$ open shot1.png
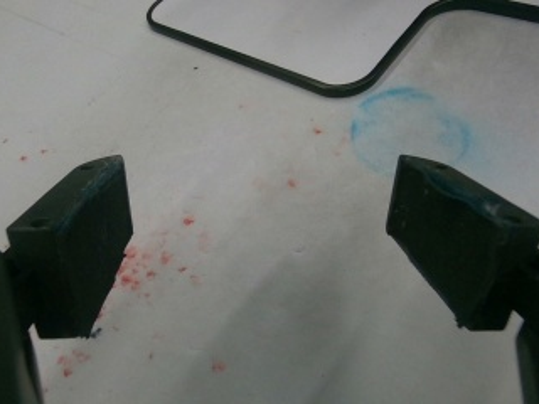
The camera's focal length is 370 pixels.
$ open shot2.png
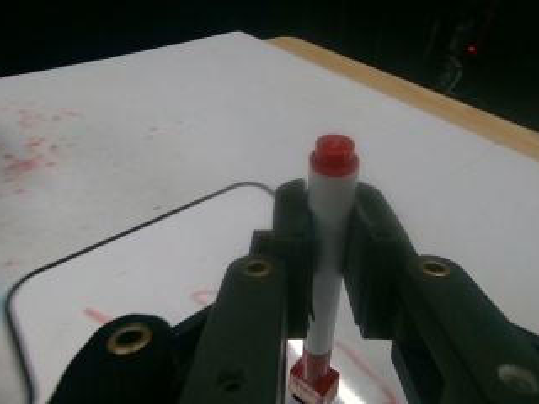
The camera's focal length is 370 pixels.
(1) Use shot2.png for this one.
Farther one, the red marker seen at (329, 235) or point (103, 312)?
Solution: Point (103, 312), I'd say.
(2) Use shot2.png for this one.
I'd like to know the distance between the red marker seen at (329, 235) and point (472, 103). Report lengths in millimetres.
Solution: That's roughly 1851 millimeters.
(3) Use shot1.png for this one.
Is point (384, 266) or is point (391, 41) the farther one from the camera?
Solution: The more distant is point (391, 41).
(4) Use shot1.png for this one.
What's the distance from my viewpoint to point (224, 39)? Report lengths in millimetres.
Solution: Approximately 203 millimeters.
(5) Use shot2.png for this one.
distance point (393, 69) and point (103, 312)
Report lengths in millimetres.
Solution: My estimate is 1509 millimeters.
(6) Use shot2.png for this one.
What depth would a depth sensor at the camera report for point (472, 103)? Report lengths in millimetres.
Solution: It's roughly 1624 millimeters from the lens.
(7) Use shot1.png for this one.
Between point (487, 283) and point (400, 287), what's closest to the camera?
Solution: Point (487, 283).
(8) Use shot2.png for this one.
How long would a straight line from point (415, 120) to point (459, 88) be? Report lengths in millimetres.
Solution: The distance is about 1595 millimeters.
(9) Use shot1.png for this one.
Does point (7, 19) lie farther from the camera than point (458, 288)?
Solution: Yes
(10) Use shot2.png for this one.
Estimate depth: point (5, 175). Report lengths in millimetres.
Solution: It's roughly 272 millimeters from the lens.
